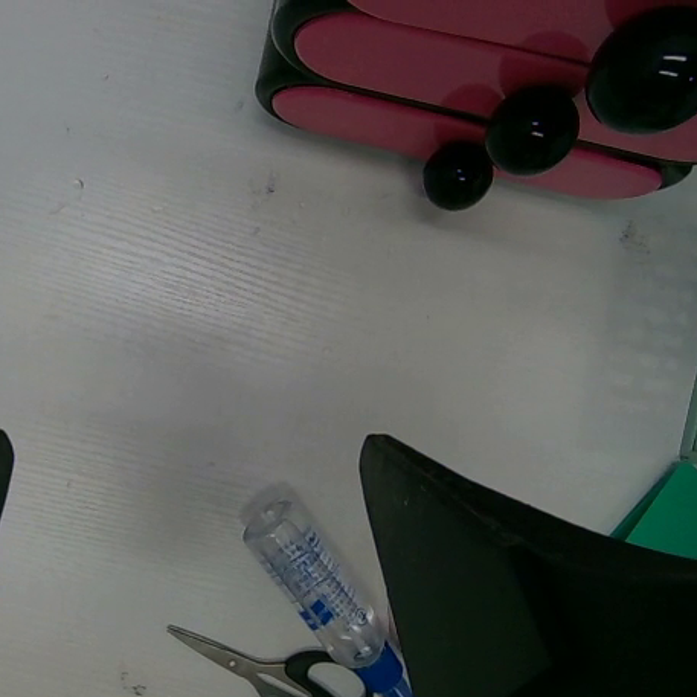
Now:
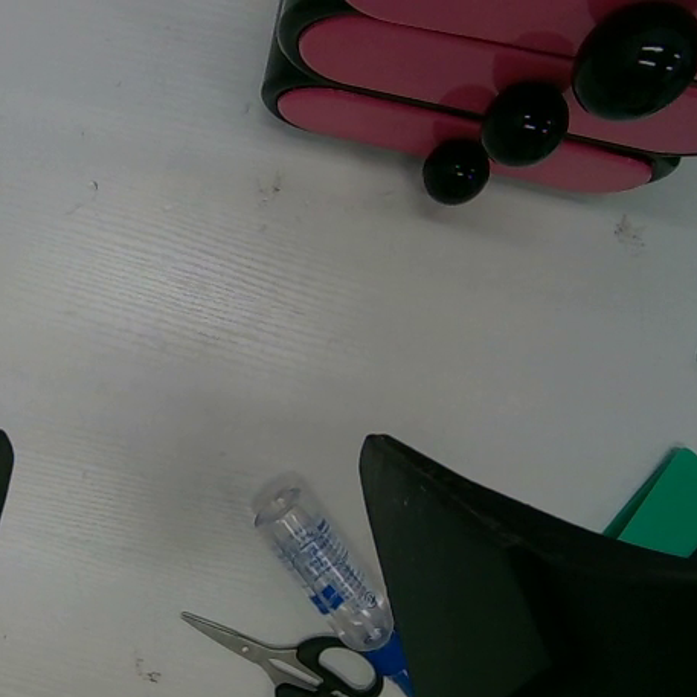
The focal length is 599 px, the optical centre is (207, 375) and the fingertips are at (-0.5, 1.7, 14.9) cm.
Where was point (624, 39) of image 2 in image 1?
[644, 47]
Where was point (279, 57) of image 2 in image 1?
[274, 53]
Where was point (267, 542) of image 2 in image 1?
[256, 556]
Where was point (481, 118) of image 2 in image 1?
[486, 122]
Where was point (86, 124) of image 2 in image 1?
[71, 120]
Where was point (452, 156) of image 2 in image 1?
[453, 160]
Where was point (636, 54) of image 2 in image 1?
[657, 63]
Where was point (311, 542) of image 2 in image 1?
[302, 556]
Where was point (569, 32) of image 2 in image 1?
[583, 35]
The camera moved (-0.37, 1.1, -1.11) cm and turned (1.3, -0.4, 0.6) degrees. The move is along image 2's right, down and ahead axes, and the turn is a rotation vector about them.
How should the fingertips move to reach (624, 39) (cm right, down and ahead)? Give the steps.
In image 1: (644, 47)
Lens distortion: small
With the camera's turn undone = (644, 47) rotated by (-1.3, 0.4, -0.6) degrees = (642, 58)
Shift in y = 58 - 39 = 19 px
Pixels from centre = 58 - 375 = -317 px
Depth = (focal length * move down - pixels from centre * move ahead) / shift = (599 * 1.1 - (-317) * (-1.11)) / 19 = (658.9 - 351.87) / 19 = 307.03 / 19 = 16.2 cm
Right of the camera ~ 11.5 cm
Down from the camera ~ -9.2 cm
From the fingertips = (right, down, depth) - fingertips = (11.5, -9.2, 16.2) - (-0.5, 1.7, 14.9) = (12.0, -10.9, 1.3) cm
Between the fingers? no
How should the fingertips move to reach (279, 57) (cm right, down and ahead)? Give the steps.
In image 1: (274, 53)
Lens distortion: small
With the camera's turn undone = (274, 53) rotated by (-1.3, 0.4, -0.6) degrees = (274, 69)
Shift in y = 69 - 57 = 12 px
Pixels from centre = 69 - 375 = -306 px
Depth = (focal length * move down - pixels from centre * move ahead) / shift = (599 * 1.1 - (-306) * (-1.11)) / 12 = (658.9 - 339.66) / 12 = 319.24 / 12 = 26.6 cm
Right of the camera ~ 3.3 cm
Down from the camera ~ -14.3 cm
From the fingertips = (right, down, depth) - fingertips = (3.3, -14.3, 26.6) - (-0.5, 1.7, 14.9) = (3.8, -16.0, 11.7) cm
Between the fingers? no
